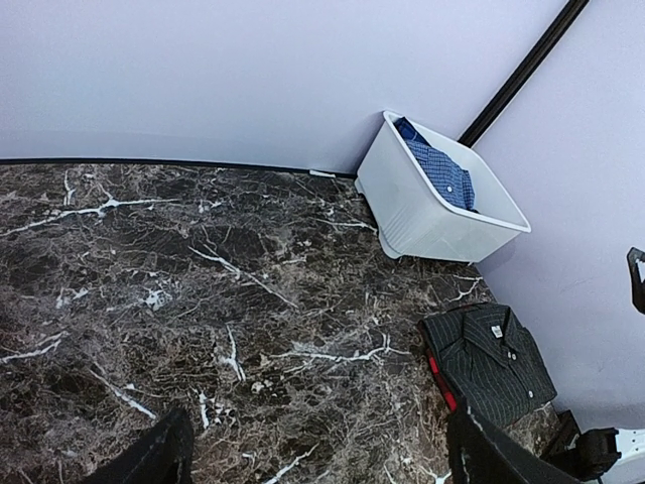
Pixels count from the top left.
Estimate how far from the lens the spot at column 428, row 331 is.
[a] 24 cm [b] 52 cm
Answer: b
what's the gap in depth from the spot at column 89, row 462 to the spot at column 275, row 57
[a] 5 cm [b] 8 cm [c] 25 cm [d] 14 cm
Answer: c
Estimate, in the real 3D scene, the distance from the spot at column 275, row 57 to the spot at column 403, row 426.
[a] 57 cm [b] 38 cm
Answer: a
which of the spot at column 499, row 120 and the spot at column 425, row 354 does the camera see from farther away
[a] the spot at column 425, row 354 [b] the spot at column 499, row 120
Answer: b
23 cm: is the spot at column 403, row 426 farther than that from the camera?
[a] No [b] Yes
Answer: b
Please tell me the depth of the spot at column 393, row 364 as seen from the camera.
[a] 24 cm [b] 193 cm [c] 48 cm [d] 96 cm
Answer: c
